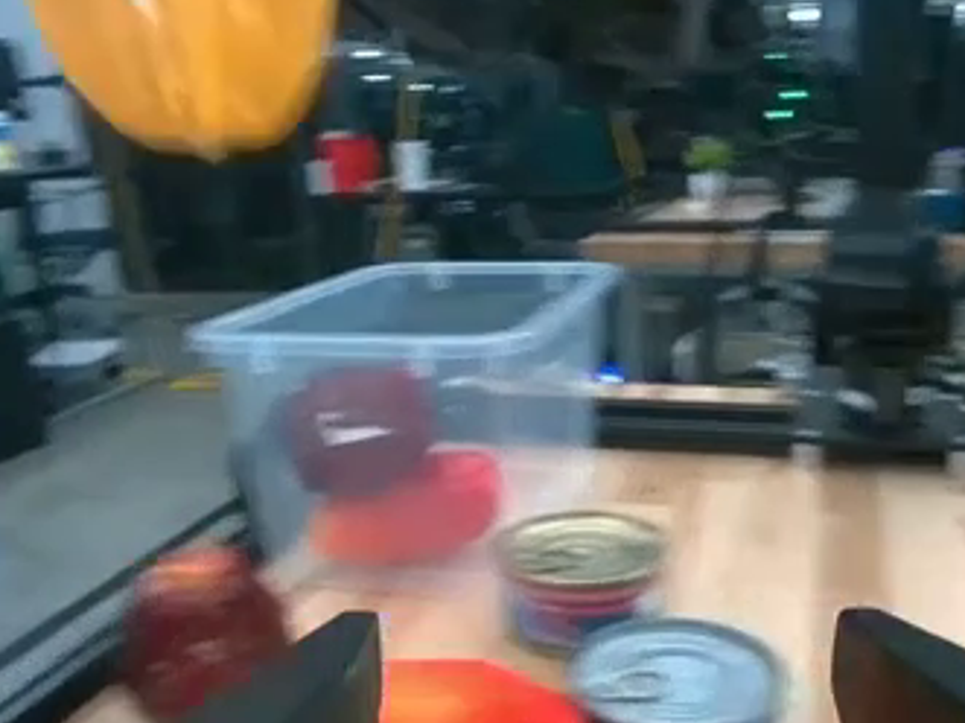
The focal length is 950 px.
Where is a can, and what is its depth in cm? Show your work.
Location: (677, 680)
Edge pixels: (571, 675), (781, 710)
Size in the image = sqrt((781 - 571)^2 + (710 - 675)^2) = 213 px
Actual size: about 8.3 cm
Distance = focal length * actual size / size in the image = 950 * 8.3 / 213 = 37.0 cm
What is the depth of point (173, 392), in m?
4.287
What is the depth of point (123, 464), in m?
3.393
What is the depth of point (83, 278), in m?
5.200
